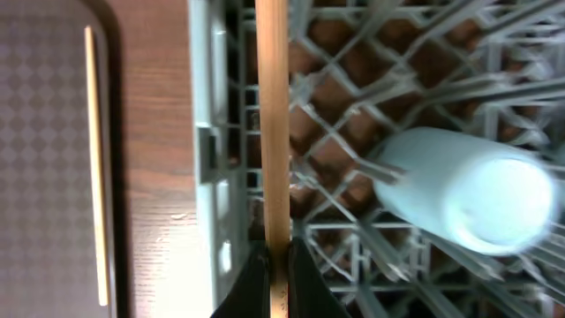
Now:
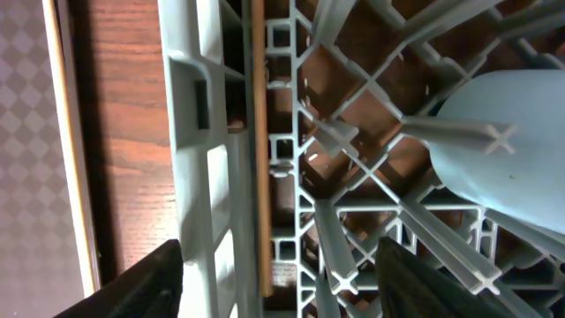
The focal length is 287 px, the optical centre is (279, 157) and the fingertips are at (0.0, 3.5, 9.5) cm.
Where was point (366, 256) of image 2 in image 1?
[331, 264]
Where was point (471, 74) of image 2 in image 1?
[403, 128]
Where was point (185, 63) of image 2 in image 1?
[206, 128]
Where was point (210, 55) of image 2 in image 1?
[219, 118]
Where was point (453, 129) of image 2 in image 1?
[379, 171]
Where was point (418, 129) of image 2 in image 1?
[364, 168]
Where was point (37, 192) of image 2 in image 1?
[67, 230]
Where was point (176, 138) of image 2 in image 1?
[199, 178]
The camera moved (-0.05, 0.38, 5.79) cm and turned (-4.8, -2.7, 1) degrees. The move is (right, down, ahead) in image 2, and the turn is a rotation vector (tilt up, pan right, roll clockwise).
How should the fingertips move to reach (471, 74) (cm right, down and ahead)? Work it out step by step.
In image 1: (403, 128)
Lens distortion: small
Without the rotation = (403, 128) rotated by (4.8, 2.7, -1) degrees = (420, 100)
Disparity in x = 420 - 471 = -51 px
Pixels from centre = 420 - 279 = 141 px
Depth = (focal length × move right - pixels from centre × move ahead) / disparity = (287 × (-0.05) - 141 × 5.79) / (-51) = (-14.35 - 816.39) / (-51) = -830.74 / (-51) = 16.3 cm
Right of the camera = (x - centre x) × depth / focal length = (471 - 279) × 16.3 / 287 = 10.9 cm
Down from the camera = (y - centre y) × depth / focal length = (74 - 157) × 16.3 / 287 = -4.7 cm
Offset = (right, down, depth) - fingertips = (10.9, -4.7, 16.3) - (0.0, 3.5, 9.5) = (10.9, -8.2, 6.8) cm
Would closing now pinch that exact spot? no
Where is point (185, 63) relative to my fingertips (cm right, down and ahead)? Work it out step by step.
In image 1: (206, 128)
Lens distortion: small
Without the rotation = (206, 128) rotated by (4.8, 2.7, -1) degrees = (219, 105)
Disparity in y = 105 - 63 = 42 px
Pixels from centre = 105 - 157 = -52 px
Depth = (focal length × move down - pixels from centre × move ahead) / disparity = (287 × 0.38 - (-52) × 5.79) / 42 = (109.06 - (-301.08)) / 42 = 410.14 / 42 = 9.8 cm
Right of the camera = (x - centre x) × depth / focal length = (185 - 279) × 9.8 / 287 = -3.2 cm
Down from the camera = (y - centre y) × depth / focal length = (63 - 157) × 9.8 / 287 = -3.2 cm
Offset = (right, down, depth) - fingertips = (-3.2, -3.2, 9.8) - (0.0, 3.5, 9.5) = (-3.2, -6.7, 0.3) cm
Would closing now pinch that exact spot? no
